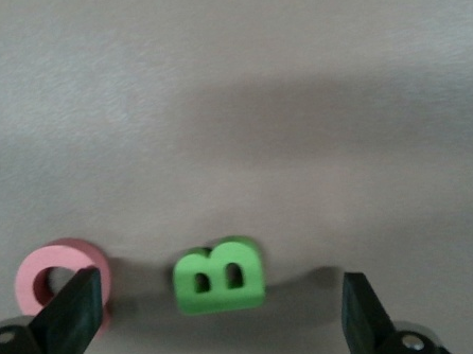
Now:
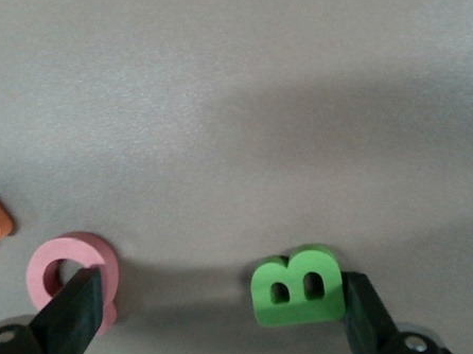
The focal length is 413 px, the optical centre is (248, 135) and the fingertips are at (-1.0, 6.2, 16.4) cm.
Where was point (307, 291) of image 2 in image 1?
[228, 281]
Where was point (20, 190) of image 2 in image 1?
out of view
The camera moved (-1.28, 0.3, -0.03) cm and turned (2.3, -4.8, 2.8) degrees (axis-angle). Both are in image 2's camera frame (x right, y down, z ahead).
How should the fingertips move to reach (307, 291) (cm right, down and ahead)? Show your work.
Same point in image 1: (228, 281)
Lens distortion: small
Without the rotation = (228, 281) rotated by (-2.3, 4.8, -2.8) degrees = (270, 300)
Parallax in x = 270 - 307 = -37 px
Pixels from centre = 270 - 248 = 22 px
Depth = (focal length × move right - pixels from centre × move ahead) / parallax = (413 × (-1.28) - 22 × (-0.03)) / (-37) = (-528.64 - (-0.66)) / (-37) = -527.98 / (-37) = 14.3 cm
Right of the camera = (x - centre x) × depth / focal length = (307 - 248) × 14.3 / 413 = 2.0 cm
Down from the camera = (y - centre y) × depth / focal length = (291 - 135) × 14.3 / 413 = 5.4 cm
Offset = (right, down, depth) - fingertips = (2.0, 5.4, 14.3) - (-1.0, 6.2, 16.4) = (3.0, -0.8, -2.1) cm
Between the fingers? maybe
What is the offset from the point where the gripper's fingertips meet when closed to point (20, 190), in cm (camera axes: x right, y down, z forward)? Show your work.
Same point in image 1: out of view, so can't triangulate
Depth ≈ 15.6 cm
Right of the camera = (x - centre x) × depth / focal length = (20 - 248) × 15.6 / 413 = -8.6 cm
Down from the camera = (y - centre y) × depth / focal length = (190 - 135) × 15.6 / 413 = 2.1 cm
Offset = (right, down, depth) - fingertips = (-8.6, 2.1, 15.6) - (-1.0, 6.2, 16.4) = (-7.6, -4.1, -0.8) cm
Between the fingers? no
